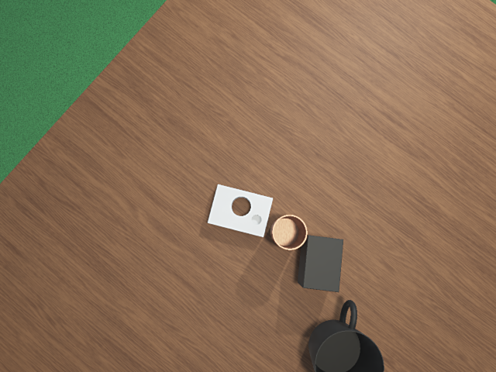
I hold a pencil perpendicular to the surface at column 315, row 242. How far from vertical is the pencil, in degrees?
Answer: 0
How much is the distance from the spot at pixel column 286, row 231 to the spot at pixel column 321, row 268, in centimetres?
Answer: 9
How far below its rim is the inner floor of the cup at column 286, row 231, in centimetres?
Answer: 7
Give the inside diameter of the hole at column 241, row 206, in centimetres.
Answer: 3
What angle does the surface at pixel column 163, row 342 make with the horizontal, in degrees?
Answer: 0
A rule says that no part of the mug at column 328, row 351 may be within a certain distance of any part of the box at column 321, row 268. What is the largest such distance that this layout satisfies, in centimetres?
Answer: 2
